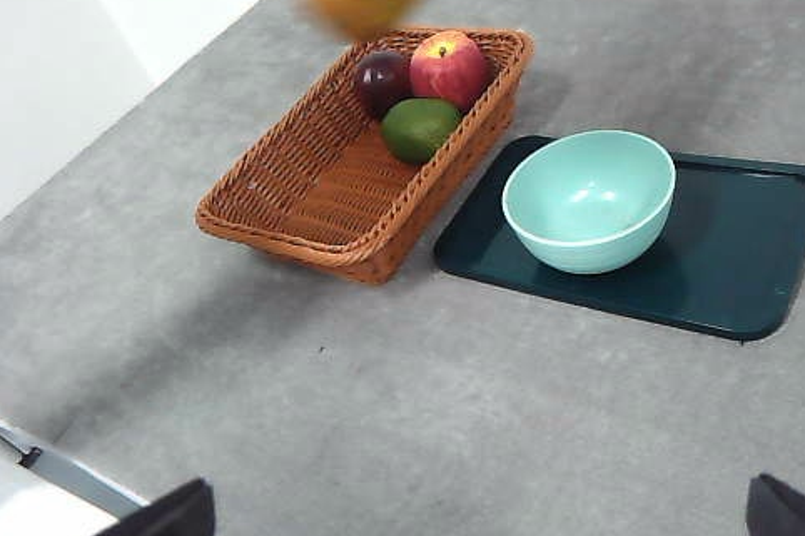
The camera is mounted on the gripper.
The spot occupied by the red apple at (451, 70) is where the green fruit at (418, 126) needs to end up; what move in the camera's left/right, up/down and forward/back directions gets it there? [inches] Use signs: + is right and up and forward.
[+1.1, +2.0, +0.5]
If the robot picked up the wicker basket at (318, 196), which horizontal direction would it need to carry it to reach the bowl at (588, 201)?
right
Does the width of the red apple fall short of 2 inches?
No
